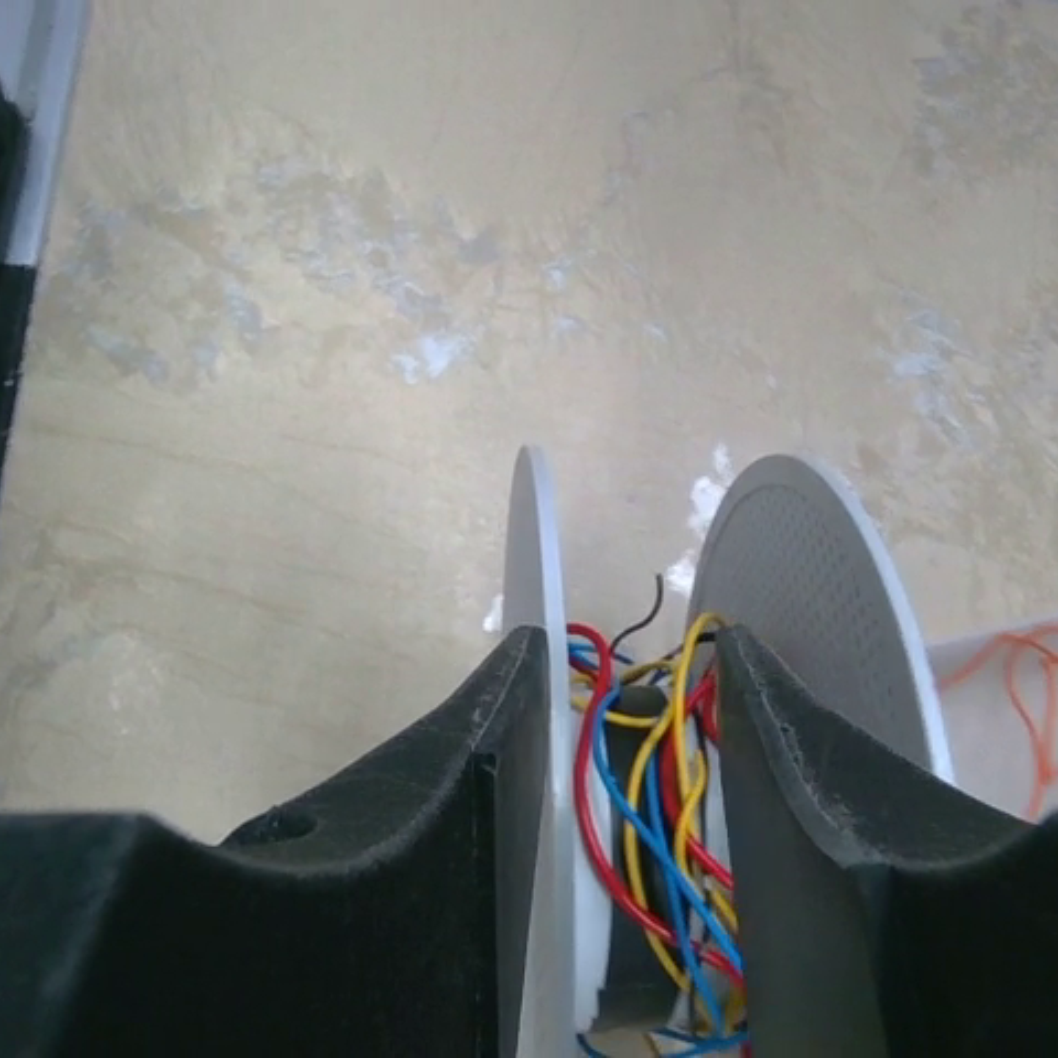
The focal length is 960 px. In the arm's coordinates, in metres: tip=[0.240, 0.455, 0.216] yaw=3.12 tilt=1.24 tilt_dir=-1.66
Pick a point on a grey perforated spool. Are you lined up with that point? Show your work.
Grey perforated spool: pixel (796, 571)
Spot straight below the gripper: (527, 777)
Gap right in the image: about 0.043 m
Gap up in the image: about 0.027 m
Image right, in the arm's axes = (cos(yaw), sin(yaw)) = (cos(3.12), sin(3.12)) = (-1.000, 0.022)
Image up, in the arm's axes = (-sin(yaw), cos(yaw)) = (-0.022, -1.000)
Move = gap right * image right + gap up * image up = 0.043 * (-1.000, 0.022) + 0.027 * (-0.022, -1.000) = (-0.044, -0.026) m
Target = tip + move = (0.240, 0.455) + (-0.044, -0.026) = (0.196, 0.429) m
Distance to move = sqrt((-0.044)^2 + (-0.026)^2) = 0.051 m
Lined up (within 0.02 m)? 0.051 >= 0.02, so no
